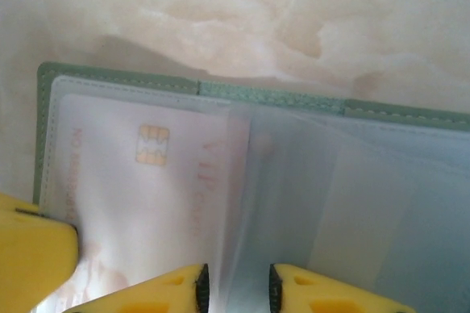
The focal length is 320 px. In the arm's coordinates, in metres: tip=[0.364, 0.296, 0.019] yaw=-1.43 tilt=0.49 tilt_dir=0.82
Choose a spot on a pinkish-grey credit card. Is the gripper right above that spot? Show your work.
Pinkish-grey credit card: pixel (141, 181)
Spot straight below the gripper: (240, 279)
Gap right in the picture ≈ -0.032 m
Gap up in the picture ≈ 0.028 m
Picture right, in the arm's axes = (cos(yaw), sin(yaw)) = (cos(-1.43), sin(-1.43)) = (0.140, -0.990)
Picture up, in the arm's axes = (-sin(yaw), cos(yaw)) = (0.990, 0.140)
Move = gap right · picture right + gap up · picture up = -0.032 · (0.140, -0.990) + 0.028 · (0.990, 0.140) = (0.023, 0.036) m
New position = tip + move = (0.364, 0.296) + (0.023, 0.036) = (0.387, 0.332) m
Distance to move = √(0.023² + 0.036²) = 0.043 m
Lined up (within 0.02 m)? 0.043 ≥ 0.02, so no
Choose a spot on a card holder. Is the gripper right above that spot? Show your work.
Card holder: pixel (270, 96)
Spot straight below the gripper: (240, 279)
Gap right in the picture ≈ 0.008 m
Gap up in the picture ≈ 0.053 m
Picture right, in the arm's axes = (cos(yaw), sin(yaw)) = (cos(-1.43), sin(-1.43)) = (0.140, -0.990)
Picture up, in the arm's axes = (-sin(yaw), cos(yaw)) = (0.990, 0.140)
Move = gap right · picture right + gap up · picture up = 0.008 · (0.140, -0.990) + 0.053 · (0.990, 0.140) = (0.054, 0.000) m
New position = tip + move = (0.364, 0.296) + (0.054, 0.000) = (0.418, 0.296) m
Distance to move = √(0.054² + 0.000²) = 0.054 m
Lined up (within 0.02 m)? 0.054 ≥ 0.02, so no
